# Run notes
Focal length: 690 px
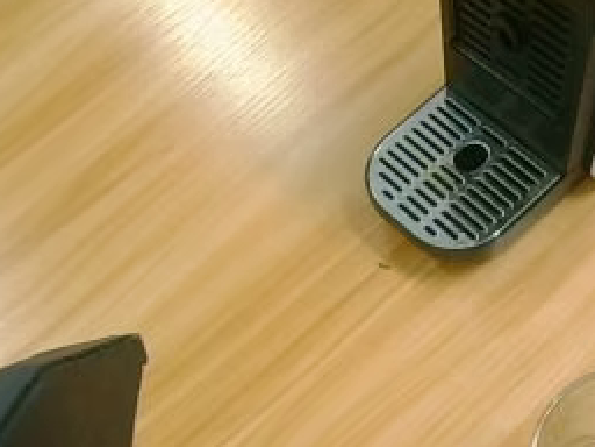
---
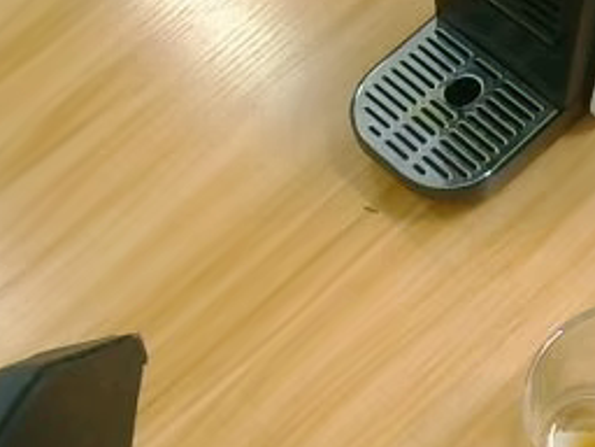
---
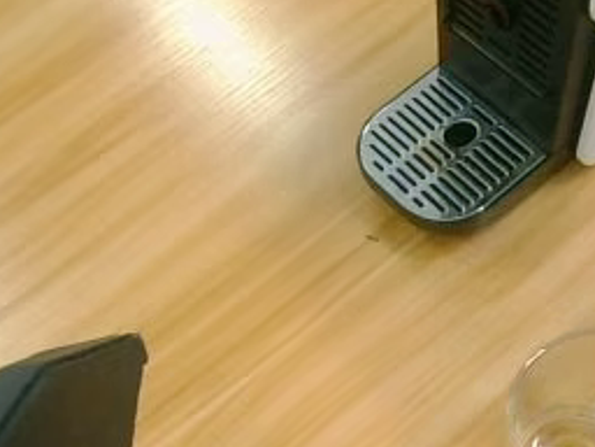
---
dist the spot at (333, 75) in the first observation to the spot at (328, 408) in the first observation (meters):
0.206
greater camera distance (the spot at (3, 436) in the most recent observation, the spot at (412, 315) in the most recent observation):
spot at (412, 315) in the most recent observation
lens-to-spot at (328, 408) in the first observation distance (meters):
0.331
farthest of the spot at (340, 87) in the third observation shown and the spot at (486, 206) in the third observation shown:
spot at (340, 87) in the third observation shown
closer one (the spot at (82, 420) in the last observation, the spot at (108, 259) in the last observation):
spot at (82, 420) in the last observation
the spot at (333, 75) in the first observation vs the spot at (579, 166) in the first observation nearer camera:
spot at (579, 166) in the first observation
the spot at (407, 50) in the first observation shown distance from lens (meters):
0.439
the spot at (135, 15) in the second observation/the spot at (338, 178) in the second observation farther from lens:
spot at (135, 15) in the second observation
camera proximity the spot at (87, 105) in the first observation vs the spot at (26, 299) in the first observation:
spot at (26, 299) in the first observation
